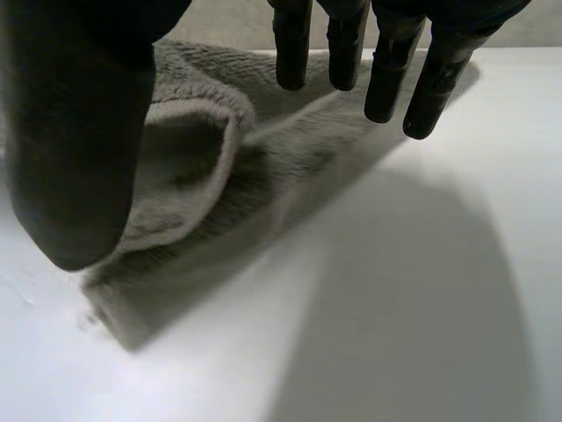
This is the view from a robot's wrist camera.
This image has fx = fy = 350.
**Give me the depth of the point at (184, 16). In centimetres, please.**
It's 69.9 centimetres away.

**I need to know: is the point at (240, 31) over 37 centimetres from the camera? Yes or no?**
yes

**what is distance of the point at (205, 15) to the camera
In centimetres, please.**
Depth: 68.2 centimetres.

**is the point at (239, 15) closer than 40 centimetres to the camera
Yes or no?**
no

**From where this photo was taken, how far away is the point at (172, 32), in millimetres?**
Roughly 727 millimetres.

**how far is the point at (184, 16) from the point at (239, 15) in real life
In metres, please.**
My estimate is 0.125 metres.

